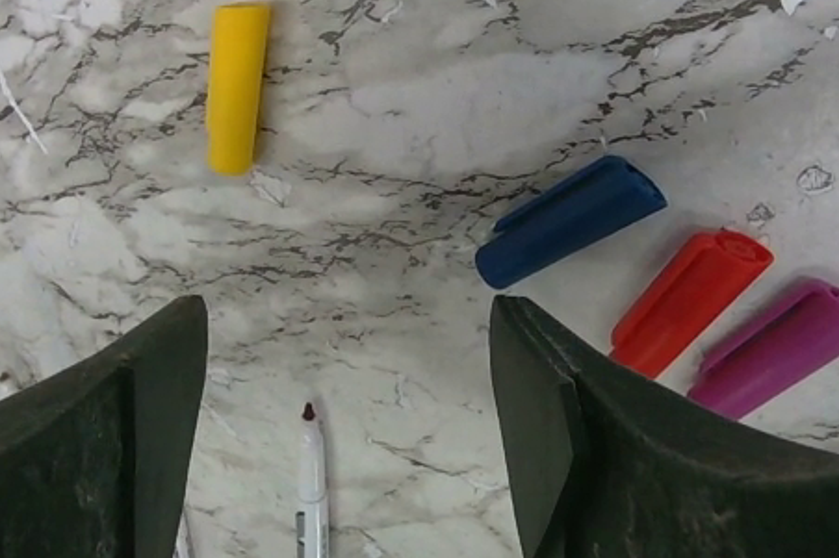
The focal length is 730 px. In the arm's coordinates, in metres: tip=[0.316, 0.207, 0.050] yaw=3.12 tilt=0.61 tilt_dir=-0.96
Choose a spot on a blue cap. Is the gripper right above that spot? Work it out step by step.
Blue cap: at (570, 221)
Going straight down, the gripper lands at: (405, 244)
Gap right in the image ≈ 0.039 m
Gap up in the image ≈ 0.017 m
Image right, in the arm's axes = (cos(yaw), sin(yaw)) = (cos(3.12), sin(3.12)) = (-1.000, 0.022)
Image up, in the arm's axes = (-sin(yaw), cos(yaw)) = (-0.022, -1.000)
Move = gap right · image right + gap up · image up = 0.039 · (-1.000, 0.022) + 0.017 · (-0.022, -1.000) = (-0.039, -0.016) m
Goal = tip + move = (0.316, 0.207) + (-0.039, -0.016) = (0.277, 0.191) m
Length of the move = √((-0.039)² + (-0.016)²) = 0.042 m
Lined up (within 0.02 m)? 0.042 ≥ 0.02, so no
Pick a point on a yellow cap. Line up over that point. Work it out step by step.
Yellow cap: at (236, 84)
Going straight down, the gripper lands at: (405, 244)
Gap right in the image ≈ -0.037 m
Gap up in the image ≈ 0.039 m
Image right, in the arm's axes = (cos(yaw), sin(yaw)) = (cos(3.12), sin(3.12)) = (-1.000, 0.022)
Image up, in the arm's axes = (-sin(yaw), cos(yaw)) = (-0.022, -1.000)
Move = gap right · image right + gap up · image up = -0.037 · (-1.000, 0.022) + 0.039 · (-0.022, -1.000) = (0.036, -0.040) m
Goal = tip + move = (0.316, 0.207) + (0.036, -0.040) = (0.352, 0.167) m
Length of the move = √(0.036² + (-0.040)²) = 0.054 m
Lined up already (within 0.02 m)? 0.054 ≥ 0.02, so no
